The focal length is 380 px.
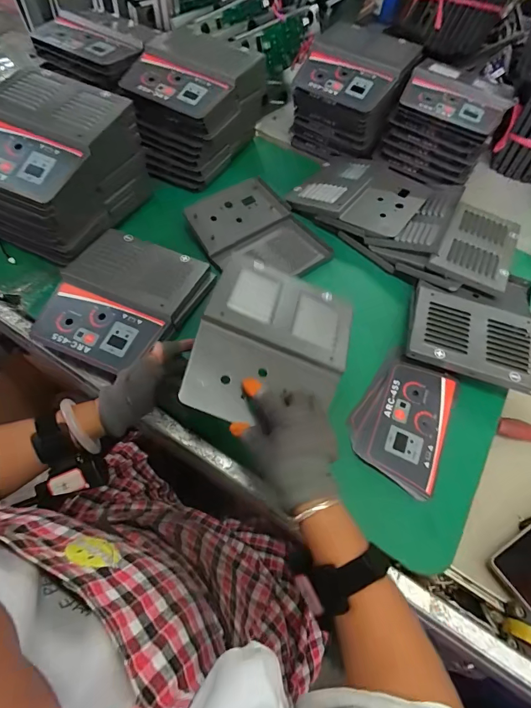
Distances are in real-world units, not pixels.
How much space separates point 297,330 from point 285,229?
287 mm

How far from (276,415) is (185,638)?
19.0cm

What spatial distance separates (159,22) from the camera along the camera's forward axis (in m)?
0.778

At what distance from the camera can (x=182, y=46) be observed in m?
0.686

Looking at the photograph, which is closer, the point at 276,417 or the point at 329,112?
the point at 276,417

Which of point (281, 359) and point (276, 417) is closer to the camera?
point (276, 417)

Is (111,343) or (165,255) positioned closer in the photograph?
(111,343)

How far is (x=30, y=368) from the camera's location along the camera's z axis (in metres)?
0.856

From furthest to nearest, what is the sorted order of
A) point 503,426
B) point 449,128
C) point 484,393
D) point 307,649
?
1. point 449,128
2. point 503,426
3. point 484,393
4. point 307,649

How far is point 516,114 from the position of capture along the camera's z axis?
30.02 inches

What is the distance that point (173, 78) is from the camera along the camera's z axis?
0.644m

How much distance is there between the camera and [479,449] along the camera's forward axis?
50.3 cm

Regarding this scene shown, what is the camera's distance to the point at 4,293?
0.577 metres

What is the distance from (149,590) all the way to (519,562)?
19.42 inches

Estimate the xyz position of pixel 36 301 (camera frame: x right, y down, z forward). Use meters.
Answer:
(-0.344, -0.078, 0.568)

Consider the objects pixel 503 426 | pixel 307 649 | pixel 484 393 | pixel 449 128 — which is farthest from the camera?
pixel 449 128

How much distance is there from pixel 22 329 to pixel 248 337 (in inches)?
13.68

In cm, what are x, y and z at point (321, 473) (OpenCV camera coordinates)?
(5.3, 11.3, 35.9)

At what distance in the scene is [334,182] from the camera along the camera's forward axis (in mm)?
714

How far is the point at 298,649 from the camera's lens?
0.436 m

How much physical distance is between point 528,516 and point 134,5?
1.146 meters

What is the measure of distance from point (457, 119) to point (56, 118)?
0.641m

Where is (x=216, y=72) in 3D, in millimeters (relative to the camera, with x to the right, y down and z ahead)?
(-84, -476, 644)
